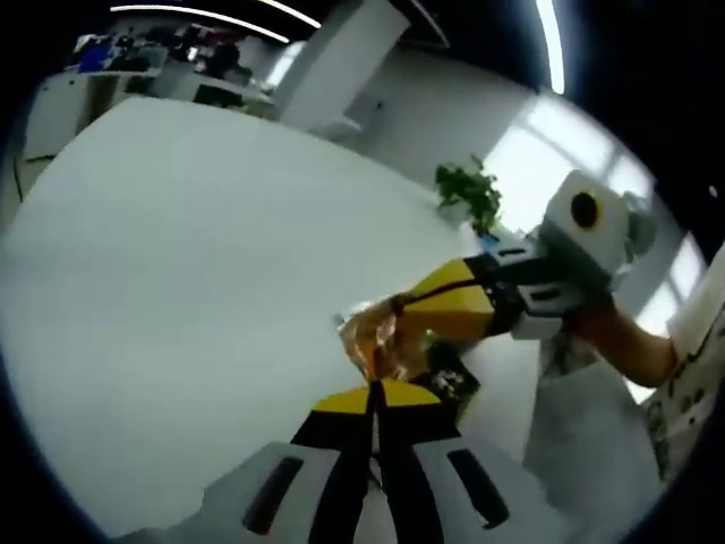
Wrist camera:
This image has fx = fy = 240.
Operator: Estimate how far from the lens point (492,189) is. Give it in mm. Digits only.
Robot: 990
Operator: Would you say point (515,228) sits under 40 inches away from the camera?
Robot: no
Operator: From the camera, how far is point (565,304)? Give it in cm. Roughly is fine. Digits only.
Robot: 11
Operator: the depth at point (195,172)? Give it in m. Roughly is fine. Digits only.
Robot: 0.26
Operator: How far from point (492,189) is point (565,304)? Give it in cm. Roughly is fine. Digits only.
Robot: 108
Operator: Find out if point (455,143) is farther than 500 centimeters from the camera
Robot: no
